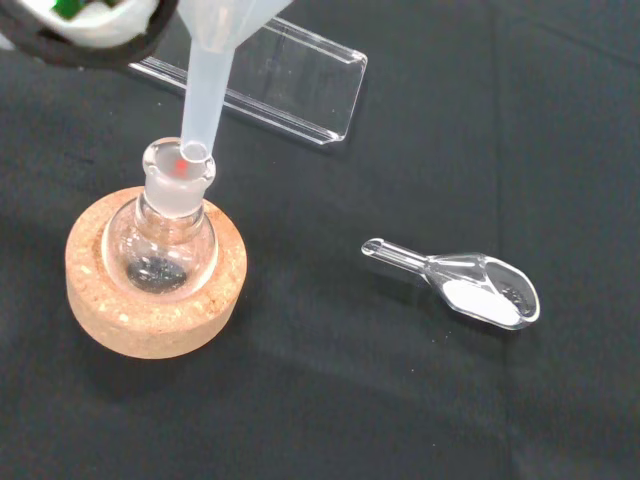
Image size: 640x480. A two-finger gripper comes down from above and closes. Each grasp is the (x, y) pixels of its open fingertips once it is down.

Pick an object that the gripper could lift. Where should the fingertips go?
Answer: [[119, 155], [242, 182]]

